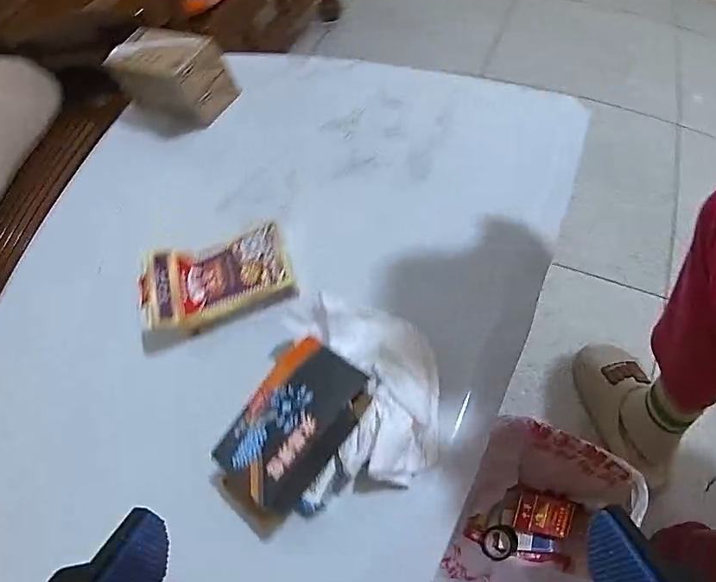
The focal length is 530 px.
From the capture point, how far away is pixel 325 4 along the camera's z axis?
1.394 meters

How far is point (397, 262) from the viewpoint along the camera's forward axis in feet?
1.205

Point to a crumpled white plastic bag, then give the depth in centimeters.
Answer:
[397,404], 28.5 centimeters

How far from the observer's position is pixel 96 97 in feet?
3.318

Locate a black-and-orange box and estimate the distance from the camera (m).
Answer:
[294,439], 0.266 m

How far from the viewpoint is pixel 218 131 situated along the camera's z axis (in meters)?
0.481

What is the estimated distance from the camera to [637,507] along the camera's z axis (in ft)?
1.630

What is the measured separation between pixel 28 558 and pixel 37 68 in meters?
1.040

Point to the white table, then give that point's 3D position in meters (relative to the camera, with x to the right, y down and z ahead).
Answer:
(224, 145), at (-0.122, -0.137, 0.468)

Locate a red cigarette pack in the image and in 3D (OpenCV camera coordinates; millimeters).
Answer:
(540,516), at (260, 316, 671)

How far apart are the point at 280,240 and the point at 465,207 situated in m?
0.135

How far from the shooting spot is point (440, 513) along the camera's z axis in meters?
0.284

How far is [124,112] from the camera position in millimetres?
544

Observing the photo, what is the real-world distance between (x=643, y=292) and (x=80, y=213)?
87.3cm

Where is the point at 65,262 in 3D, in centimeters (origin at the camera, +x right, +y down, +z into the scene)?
(-27.8, -3.5, 45.1)

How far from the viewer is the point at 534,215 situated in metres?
0.366

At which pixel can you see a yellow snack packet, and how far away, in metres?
(218, 279), 0.370 metres

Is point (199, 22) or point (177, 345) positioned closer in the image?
point (177, 345)

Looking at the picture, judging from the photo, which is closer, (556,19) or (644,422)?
(644,422)

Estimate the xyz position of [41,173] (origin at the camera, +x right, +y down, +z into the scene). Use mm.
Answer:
(-640, -259, 926)

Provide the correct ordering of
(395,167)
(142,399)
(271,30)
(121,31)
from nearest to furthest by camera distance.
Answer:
(142,399) → (395,167) → (121,31) → (271,30)

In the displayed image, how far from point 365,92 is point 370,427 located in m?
0.314
